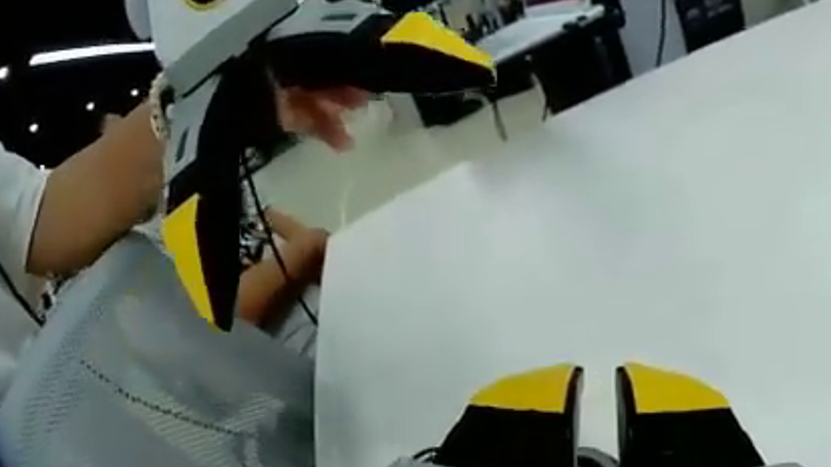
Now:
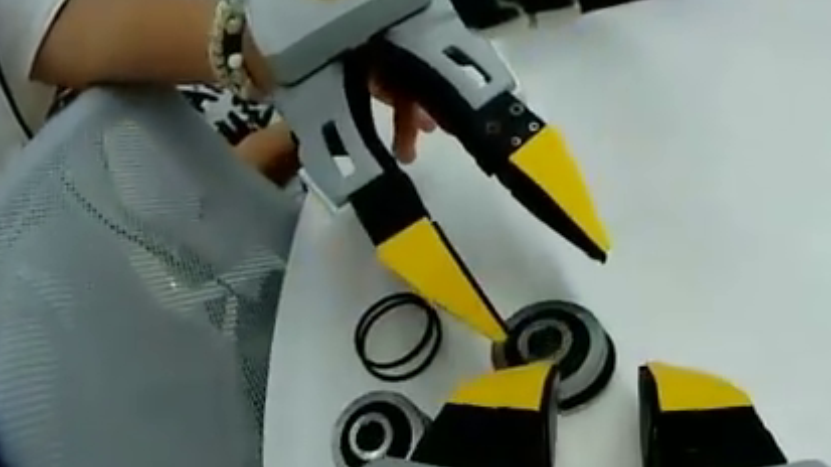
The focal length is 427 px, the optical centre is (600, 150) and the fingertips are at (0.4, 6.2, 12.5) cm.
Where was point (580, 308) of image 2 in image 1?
[600, 454]
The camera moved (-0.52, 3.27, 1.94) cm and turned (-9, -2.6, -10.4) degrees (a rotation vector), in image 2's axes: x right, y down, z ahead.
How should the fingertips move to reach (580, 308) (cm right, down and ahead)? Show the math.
Match in image 1: (600, 454)
Lens distortion: too large to triangulate
Depth by eye ≈ 14.8 cm
Right of the camera ≈ -0.7 cm
Down from the camera ≈ 5.8 cm
Offset = (right, down, depth) - fingertips = (-0.7, 5.8, 14.8) - (0.4, 6.2, 12.5) = (-1.1, -0.4, 2.3) cm
Is that point where the fingertips would close? no
